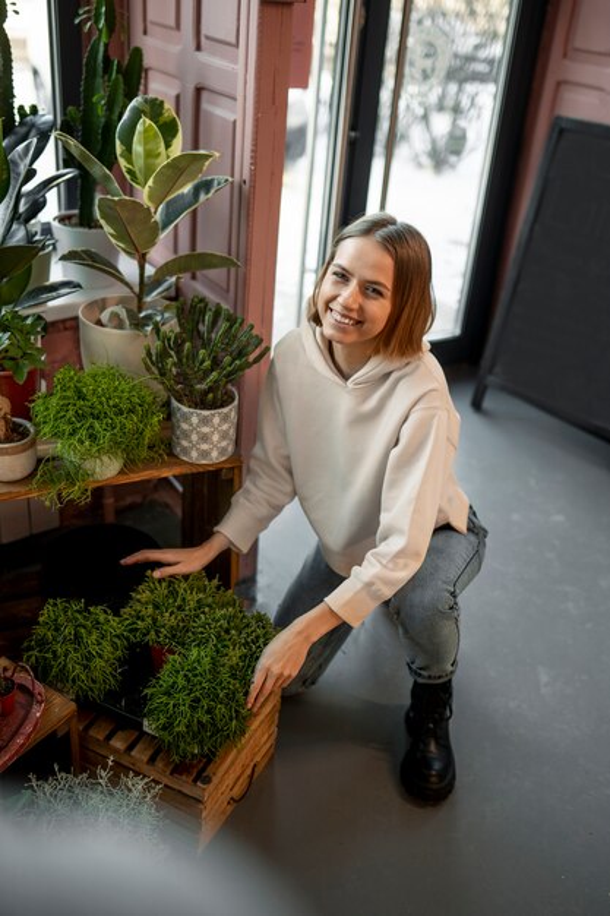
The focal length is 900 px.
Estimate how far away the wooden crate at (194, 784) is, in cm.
161.0
